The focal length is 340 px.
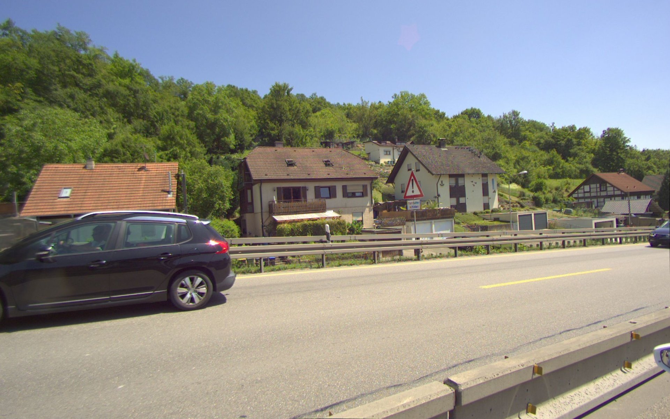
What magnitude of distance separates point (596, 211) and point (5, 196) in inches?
2876

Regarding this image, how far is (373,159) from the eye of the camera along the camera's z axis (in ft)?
257

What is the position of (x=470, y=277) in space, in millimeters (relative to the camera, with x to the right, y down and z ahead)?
(3165, 1506, 8189)

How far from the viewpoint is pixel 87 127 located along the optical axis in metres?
39.0

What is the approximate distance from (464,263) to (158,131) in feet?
158

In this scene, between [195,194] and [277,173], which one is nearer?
[195,194]

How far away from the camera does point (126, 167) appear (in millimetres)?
31349

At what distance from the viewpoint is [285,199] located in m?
31.1

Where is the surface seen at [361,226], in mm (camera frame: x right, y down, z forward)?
(2488, 1396, 35787)

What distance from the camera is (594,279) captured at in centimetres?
805

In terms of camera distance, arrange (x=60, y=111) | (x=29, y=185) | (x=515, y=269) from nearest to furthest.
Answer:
(x=515, y=269), (x=29, y=185), (x=60, y=111)

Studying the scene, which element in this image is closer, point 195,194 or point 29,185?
point 195,194

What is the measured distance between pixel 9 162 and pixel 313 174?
33059 millimetres

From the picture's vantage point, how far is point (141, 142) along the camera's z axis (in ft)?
128

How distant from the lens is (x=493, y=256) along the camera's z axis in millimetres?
12507

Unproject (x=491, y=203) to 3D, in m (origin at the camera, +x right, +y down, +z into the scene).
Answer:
(23.71, -1.36, 53.00)

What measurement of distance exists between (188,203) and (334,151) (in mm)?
16162

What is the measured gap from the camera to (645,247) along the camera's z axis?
52.7 ft

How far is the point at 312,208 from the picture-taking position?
1269 inches

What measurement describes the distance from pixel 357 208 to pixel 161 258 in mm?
31103

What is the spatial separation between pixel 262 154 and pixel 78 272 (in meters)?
30.7

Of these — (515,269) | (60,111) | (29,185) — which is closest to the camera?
(515,269)

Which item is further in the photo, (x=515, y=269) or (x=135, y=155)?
(x=135, y=155)
